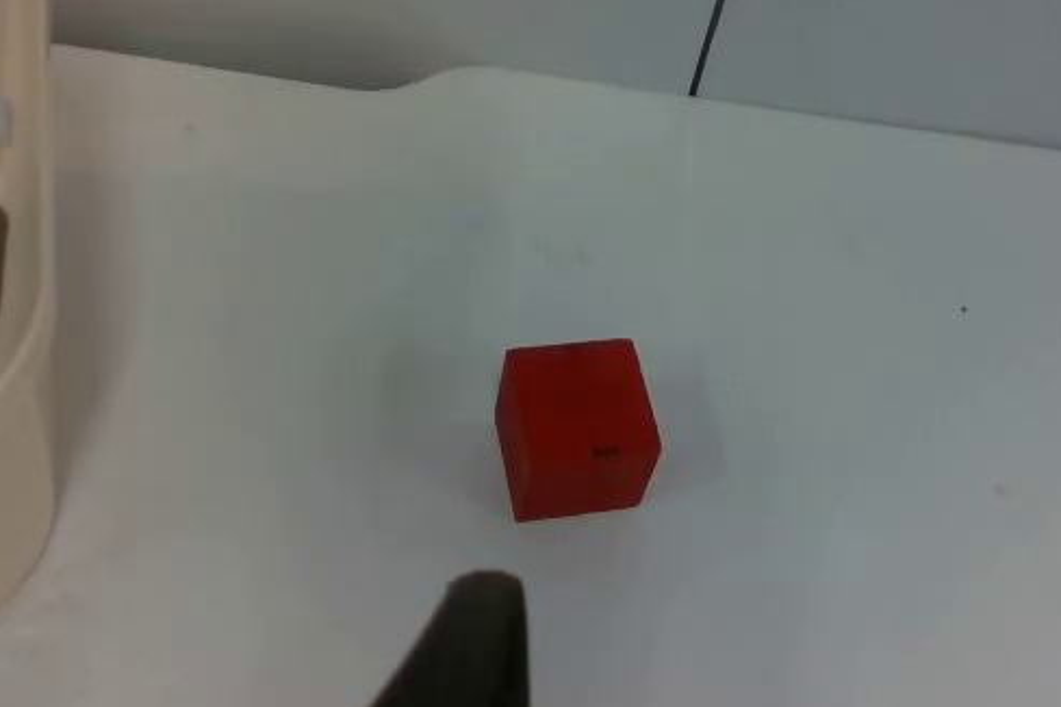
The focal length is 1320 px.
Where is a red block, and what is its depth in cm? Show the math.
Location: (578, 428)
Opposite edges: (566, 343), (588, 513)
Apparent size = √((588 − 566)² + (513 − 343)²) = 171 px
Physical size ≈ 6.6 cm
Distance = focal length × physical size ÷ apparent size = 1320 × 6.6 ÷ 171 = 50.9 cm
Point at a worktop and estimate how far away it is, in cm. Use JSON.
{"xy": [936, 489], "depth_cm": 54.4}
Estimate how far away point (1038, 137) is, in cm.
67.5
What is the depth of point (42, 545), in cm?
46.5
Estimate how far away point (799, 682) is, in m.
0.48
